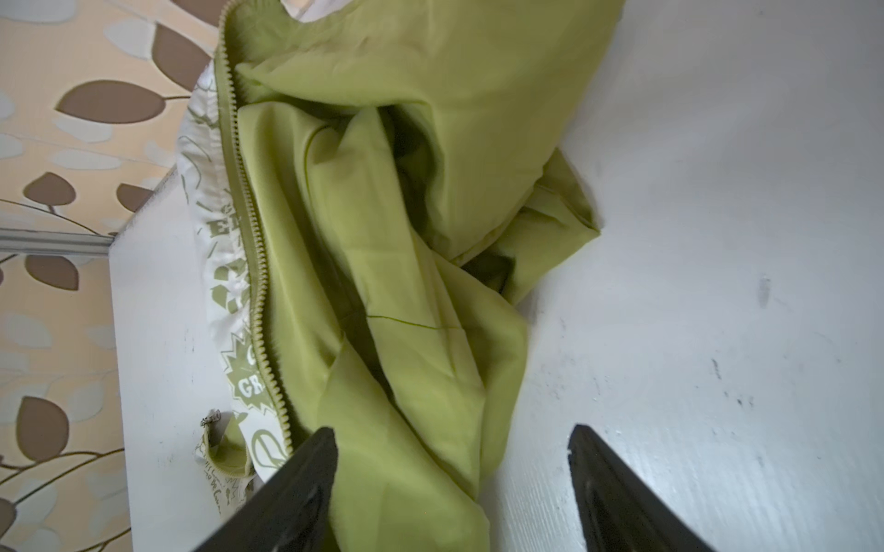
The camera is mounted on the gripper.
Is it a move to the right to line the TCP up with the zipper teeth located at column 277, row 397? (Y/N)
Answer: N
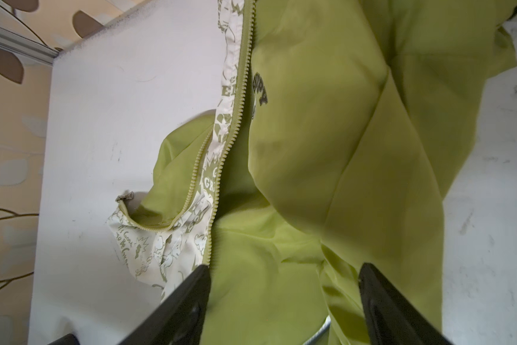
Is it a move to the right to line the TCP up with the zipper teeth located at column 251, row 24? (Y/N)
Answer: N
